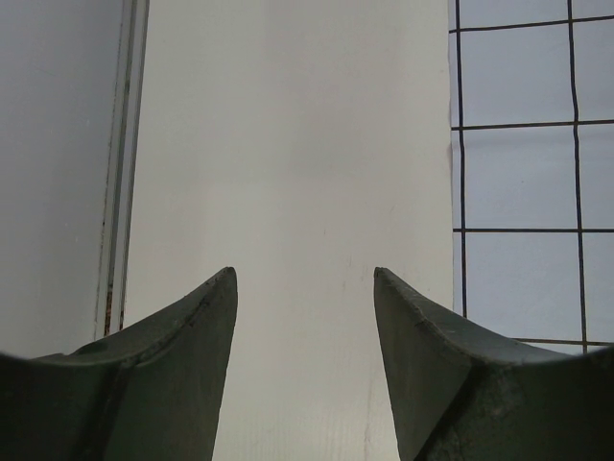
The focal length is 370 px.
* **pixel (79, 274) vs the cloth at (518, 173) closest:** the cloth at (518, 173)
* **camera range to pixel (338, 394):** 297 mm
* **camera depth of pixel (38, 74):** 320 mm
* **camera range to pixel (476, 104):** 295 mm
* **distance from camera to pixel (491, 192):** 288 mm
